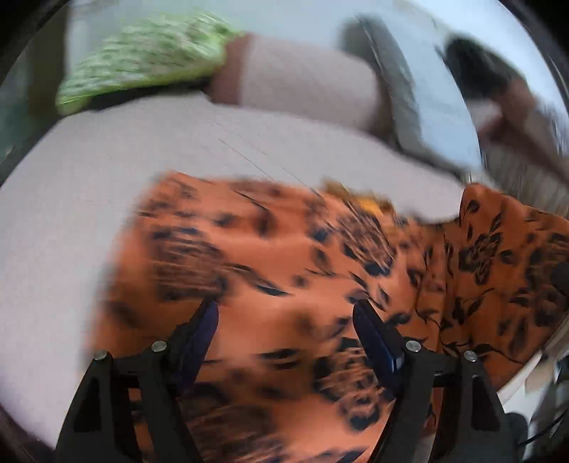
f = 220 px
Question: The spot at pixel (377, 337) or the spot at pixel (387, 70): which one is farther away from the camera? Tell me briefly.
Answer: Probably the spot at pixel (387, 70).

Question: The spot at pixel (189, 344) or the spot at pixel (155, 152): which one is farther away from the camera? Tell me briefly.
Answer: Probably the spot at pixel (155, 152).

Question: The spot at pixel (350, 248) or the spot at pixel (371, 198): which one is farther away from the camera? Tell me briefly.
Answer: Probably the spot at pixel (371, 198).

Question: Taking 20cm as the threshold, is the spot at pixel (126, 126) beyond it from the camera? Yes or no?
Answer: yes

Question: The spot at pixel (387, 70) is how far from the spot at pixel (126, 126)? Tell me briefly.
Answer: Approximately 62.1cm.

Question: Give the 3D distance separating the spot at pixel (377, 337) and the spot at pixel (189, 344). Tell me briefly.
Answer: Roughly 7.8cm in a straight line.

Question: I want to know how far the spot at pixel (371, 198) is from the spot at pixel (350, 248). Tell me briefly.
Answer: Approximately 10.6cm.

